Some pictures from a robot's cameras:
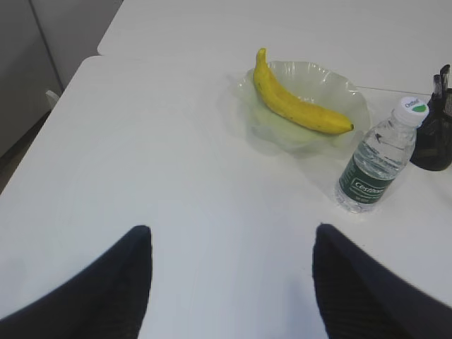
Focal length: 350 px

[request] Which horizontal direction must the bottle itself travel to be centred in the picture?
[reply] left
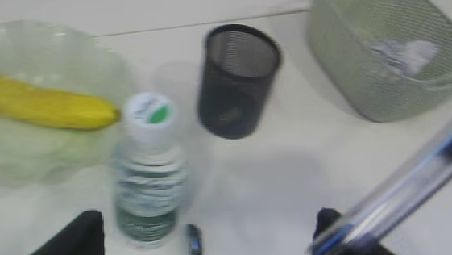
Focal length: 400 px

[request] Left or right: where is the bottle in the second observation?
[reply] left
